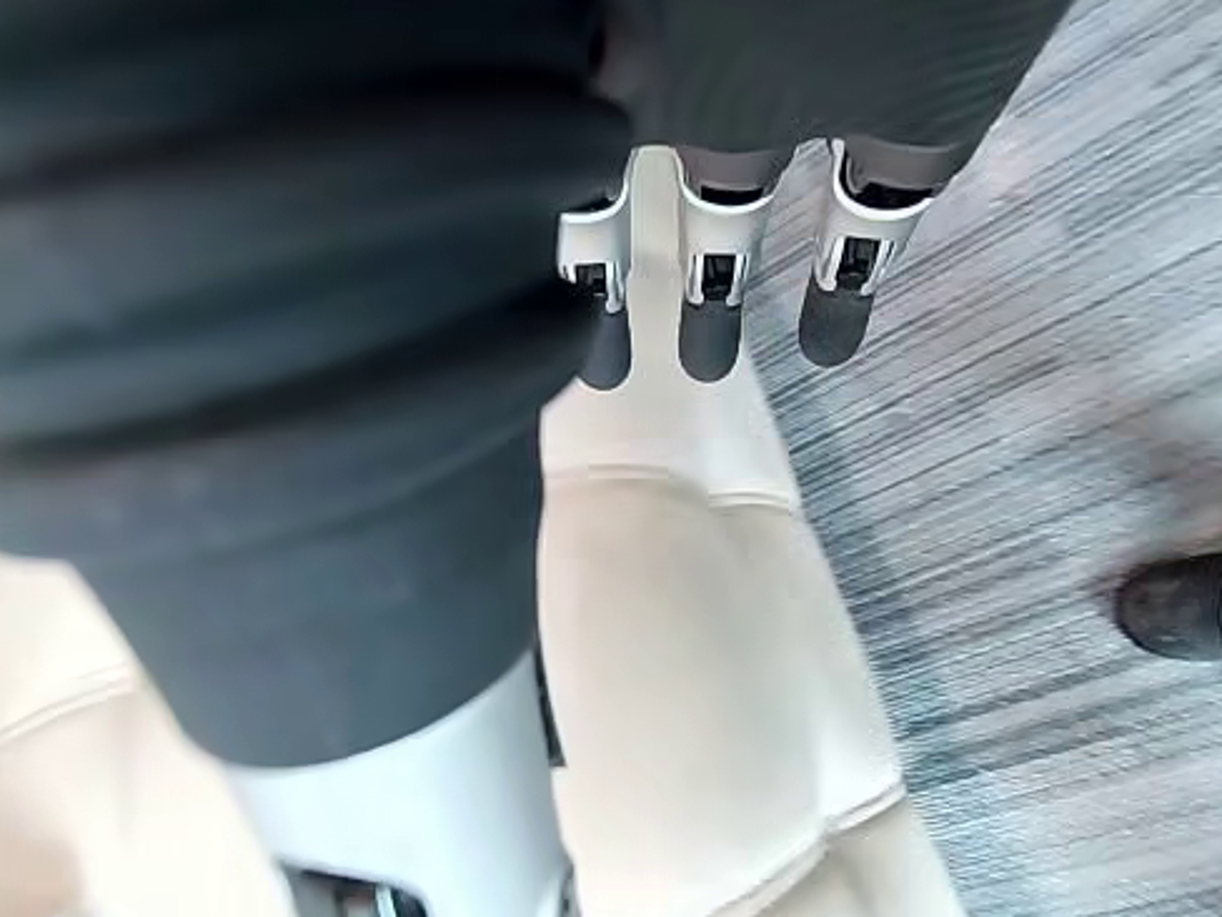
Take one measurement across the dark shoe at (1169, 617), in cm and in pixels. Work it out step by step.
Physical size: about 6.7 cm
Endpoints: (1162, 657), (1181, 556)
Size in the image = sqrt((1181 - 1162)^2 + (657 - 556)^2) = 103 px
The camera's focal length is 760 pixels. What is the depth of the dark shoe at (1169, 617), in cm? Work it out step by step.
Distance from the camera = focal length * physical size / size in the image = 760 * 6.7 / 103 = 49.4 cm
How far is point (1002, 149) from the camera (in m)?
0.564
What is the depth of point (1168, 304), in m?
0.505
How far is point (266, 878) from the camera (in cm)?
28.7
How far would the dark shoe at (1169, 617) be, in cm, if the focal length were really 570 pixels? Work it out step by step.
Distance from the camera = focal length * physical size / size in the image = 570 * 6.7 / 103 = 37.1 cm
